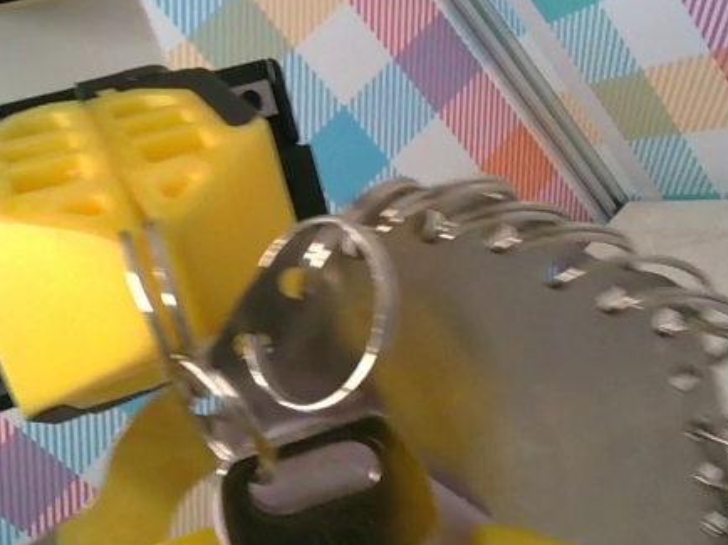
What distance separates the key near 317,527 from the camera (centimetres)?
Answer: 7.8
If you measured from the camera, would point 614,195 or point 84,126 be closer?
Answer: point 84,126
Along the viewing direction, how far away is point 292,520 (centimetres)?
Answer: 7.8
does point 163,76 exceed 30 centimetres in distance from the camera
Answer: No.
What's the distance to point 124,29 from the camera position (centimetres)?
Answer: 15.4
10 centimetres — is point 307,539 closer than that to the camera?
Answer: Yes.
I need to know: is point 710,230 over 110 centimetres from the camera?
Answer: No.
